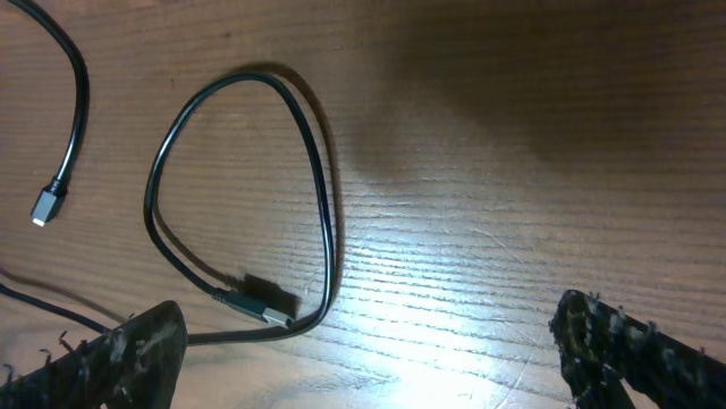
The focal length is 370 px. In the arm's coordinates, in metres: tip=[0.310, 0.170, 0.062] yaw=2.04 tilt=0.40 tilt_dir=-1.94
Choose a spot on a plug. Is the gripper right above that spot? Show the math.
Plug: at (51, 198)
Going straight down, the gripper lands at: (404, 261)
Error right in the picture ≈ -0.200 m
Error up in the picture ≈ 0.021 m
Picture right, in the arm's axes = (cos(yaw), sin(yaw)) = (cos(2.04), sin(2.04)) = (-0.452, 0.892)
Picture up, in the arm's axes = (-sin(yaw), cos(yaw)) = (-0.892, -0.452)
Move = error right × picture right + error up × picture up = -0.200 × (-0.452, 0.892) + 0.021 × (-0.892, -0.452) = (0.072, -0.188) m
New position = tip + move = (0.310, 0.170) + (0.072, -0.188) = (0.382, -0.018) m
Length of the move = √(0.072² + (-0.188)²) = 0.201 m
Lined up (within 0.02 m)? 0.201 ≥ 0.02, so no
